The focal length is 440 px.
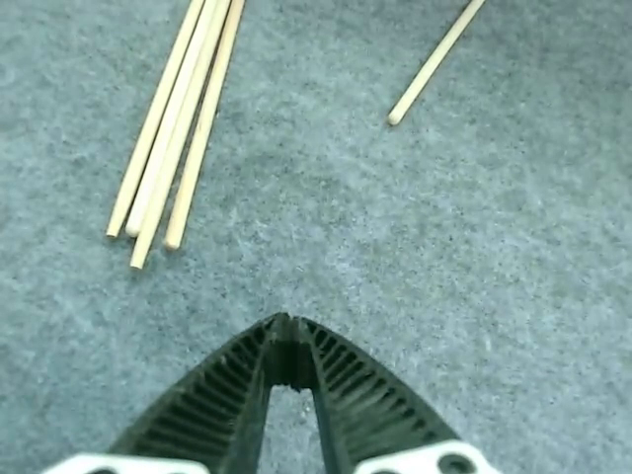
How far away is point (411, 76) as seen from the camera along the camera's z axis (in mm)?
214

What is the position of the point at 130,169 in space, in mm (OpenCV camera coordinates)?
(-77, -26, 174)

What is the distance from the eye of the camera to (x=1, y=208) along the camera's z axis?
16.3 cm

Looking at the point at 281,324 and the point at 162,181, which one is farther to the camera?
the point at 162,181

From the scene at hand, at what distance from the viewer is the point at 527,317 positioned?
0.172m

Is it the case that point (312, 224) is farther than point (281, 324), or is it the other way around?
point (312, 224)

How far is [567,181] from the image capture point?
20.1cm

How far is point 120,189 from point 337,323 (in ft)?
0.317

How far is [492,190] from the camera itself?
19.3 centimetres

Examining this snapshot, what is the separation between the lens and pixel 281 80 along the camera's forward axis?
0.203 metres

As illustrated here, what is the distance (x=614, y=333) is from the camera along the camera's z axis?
175 mm

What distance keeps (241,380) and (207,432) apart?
1.6 cm

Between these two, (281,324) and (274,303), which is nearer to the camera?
(281,324)

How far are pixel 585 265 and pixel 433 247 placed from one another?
6.5 centimetres

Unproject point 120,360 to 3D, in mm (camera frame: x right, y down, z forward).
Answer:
(-69, 41, 148)

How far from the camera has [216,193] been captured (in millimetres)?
176

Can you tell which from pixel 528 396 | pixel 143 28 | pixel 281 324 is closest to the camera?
pixel 281 324

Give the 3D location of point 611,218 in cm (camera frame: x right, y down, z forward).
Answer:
(12.4, -0.8, 19.5)

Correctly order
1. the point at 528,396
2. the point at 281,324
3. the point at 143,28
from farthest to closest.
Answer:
the point at 143,28 > the point at 528,396 > the point at 281,324

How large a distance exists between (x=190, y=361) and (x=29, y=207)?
84 millimetres

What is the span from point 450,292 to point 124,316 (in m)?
0.119

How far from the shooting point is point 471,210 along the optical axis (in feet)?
0.616

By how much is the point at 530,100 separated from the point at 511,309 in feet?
0.356
